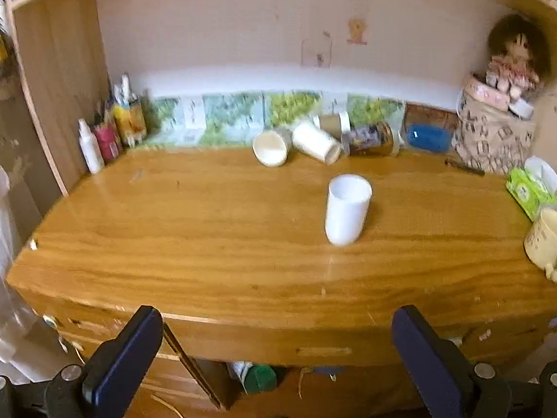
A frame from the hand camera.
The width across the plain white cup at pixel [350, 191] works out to fifty-six millimetres.
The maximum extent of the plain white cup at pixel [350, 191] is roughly one hundred four millimetres.
